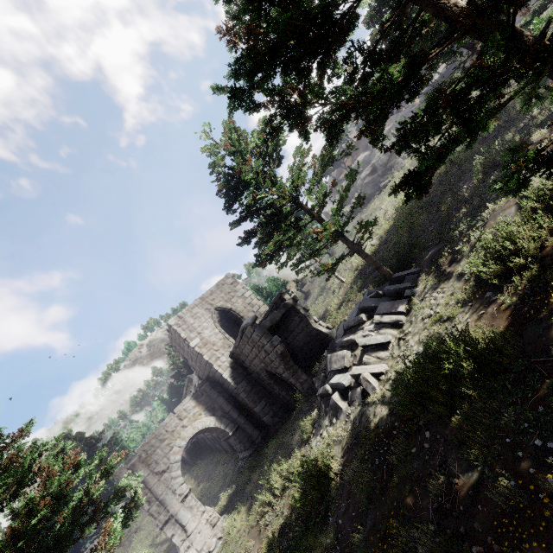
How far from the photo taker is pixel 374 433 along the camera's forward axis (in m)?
6.83

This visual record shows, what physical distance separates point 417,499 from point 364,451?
2193 millimetres

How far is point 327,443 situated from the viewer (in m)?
9.11

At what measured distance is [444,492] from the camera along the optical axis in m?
4.25

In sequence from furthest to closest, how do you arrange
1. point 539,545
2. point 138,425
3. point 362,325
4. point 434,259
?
point 138,425
point 362,325
point 434,259
point 539,545

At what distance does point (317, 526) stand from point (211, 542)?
10.6m

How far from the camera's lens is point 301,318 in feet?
53.9

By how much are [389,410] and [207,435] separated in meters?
27.3

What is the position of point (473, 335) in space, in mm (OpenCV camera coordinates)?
(3863, 1158, 5410)

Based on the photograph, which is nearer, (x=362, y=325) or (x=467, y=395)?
(x=467, y=395)

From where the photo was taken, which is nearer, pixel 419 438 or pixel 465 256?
pixel 419 438

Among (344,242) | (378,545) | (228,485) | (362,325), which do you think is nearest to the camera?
(378,545)

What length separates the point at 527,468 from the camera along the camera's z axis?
3334 mm

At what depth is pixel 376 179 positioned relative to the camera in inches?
1539

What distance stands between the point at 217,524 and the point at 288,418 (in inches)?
255

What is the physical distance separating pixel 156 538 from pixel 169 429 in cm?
1435

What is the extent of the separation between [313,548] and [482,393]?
18.6 ft

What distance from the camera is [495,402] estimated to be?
13.6 ft

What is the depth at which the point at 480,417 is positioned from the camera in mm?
4348

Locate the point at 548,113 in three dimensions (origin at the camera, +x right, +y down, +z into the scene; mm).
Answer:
(9797, -5872, 9969)

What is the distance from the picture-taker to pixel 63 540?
579 cm

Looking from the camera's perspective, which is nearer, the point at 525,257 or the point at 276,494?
the point at 525,257

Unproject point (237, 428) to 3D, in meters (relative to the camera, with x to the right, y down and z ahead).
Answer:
(-2.61, 10.09, 18.39)
